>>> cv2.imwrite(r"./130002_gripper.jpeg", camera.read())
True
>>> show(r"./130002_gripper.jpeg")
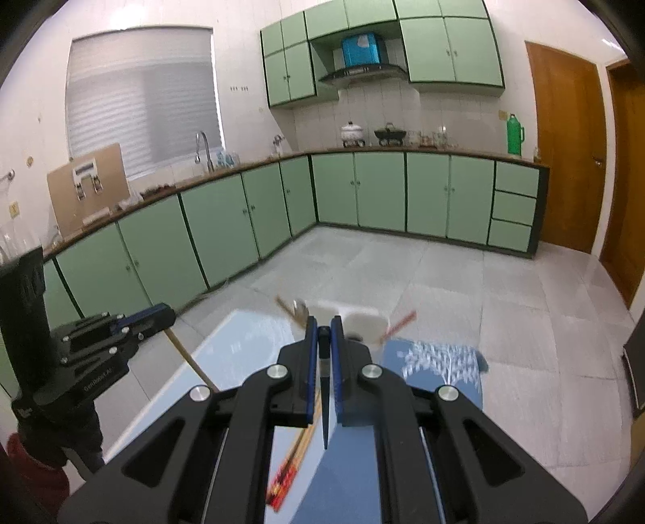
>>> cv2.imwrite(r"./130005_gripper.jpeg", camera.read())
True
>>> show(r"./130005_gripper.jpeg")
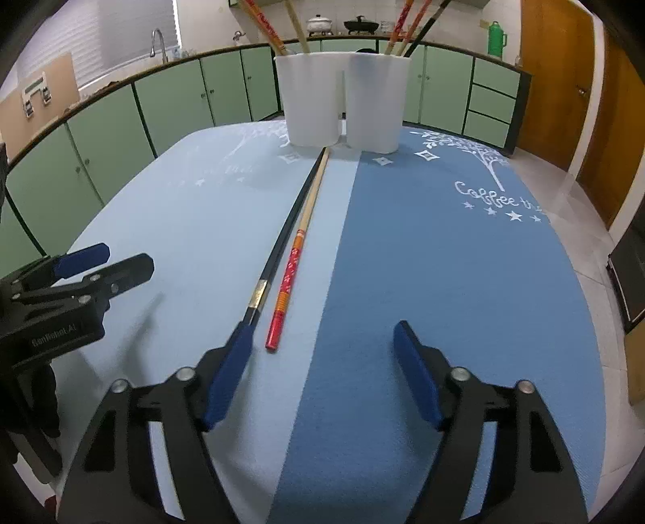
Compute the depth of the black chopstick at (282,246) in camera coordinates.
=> About 0.17 m
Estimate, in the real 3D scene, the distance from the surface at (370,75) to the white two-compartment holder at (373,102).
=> About 0.03 m
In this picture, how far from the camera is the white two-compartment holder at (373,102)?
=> About 0.22 m
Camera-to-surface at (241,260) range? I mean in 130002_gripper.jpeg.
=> About 1.77 m
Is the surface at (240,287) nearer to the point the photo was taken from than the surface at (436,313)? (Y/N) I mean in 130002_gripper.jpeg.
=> N
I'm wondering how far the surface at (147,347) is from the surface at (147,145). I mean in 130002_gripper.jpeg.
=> About 1.49 m
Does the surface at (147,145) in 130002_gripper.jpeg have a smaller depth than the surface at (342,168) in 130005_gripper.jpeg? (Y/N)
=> N
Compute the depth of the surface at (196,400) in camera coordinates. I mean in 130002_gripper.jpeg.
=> About 0.06 m
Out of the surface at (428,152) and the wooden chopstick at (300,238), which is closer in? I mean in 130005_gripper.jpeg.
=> The wooden chopstick at (300,238)
